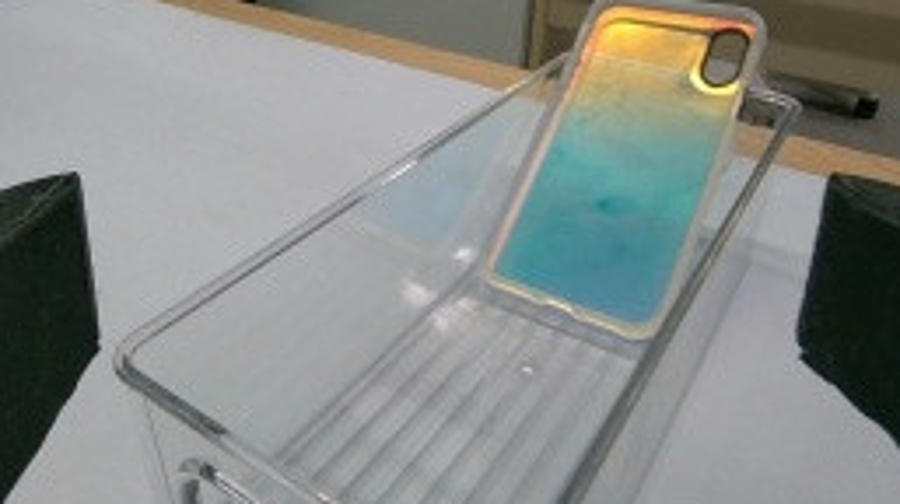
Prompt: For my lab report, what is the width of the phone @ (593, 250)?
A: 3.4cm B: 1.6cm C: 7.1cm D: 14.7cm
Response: C

